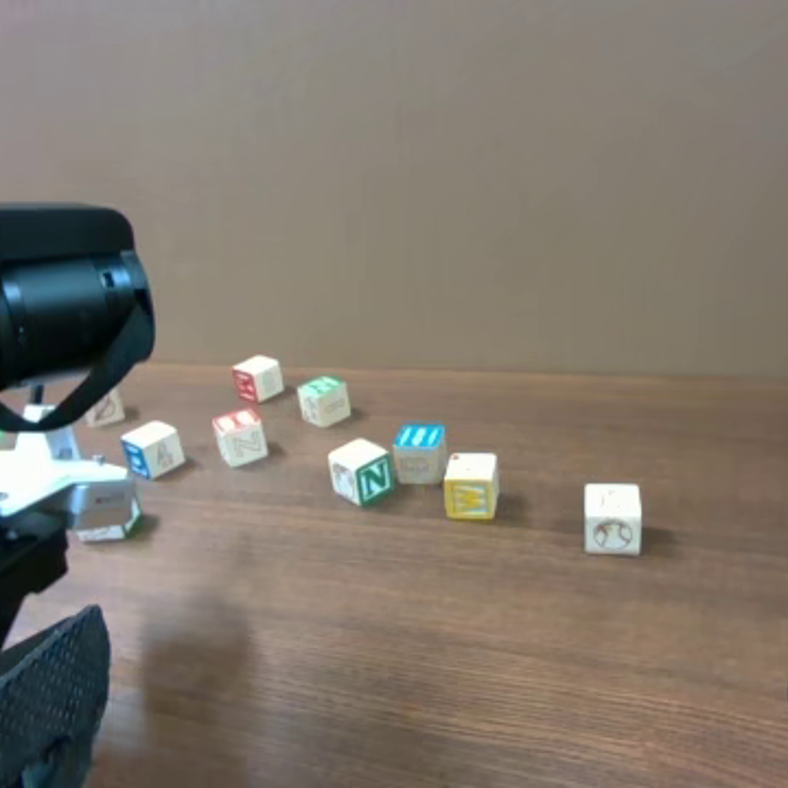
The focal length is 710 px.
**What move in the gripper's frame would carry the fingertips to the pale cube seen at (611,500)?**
8.8 centimetres right, then 14.9 centimetres down, then 26.6 centimetres forward

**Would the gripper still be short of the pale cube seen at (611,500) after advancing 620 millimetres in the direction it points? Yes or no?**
No

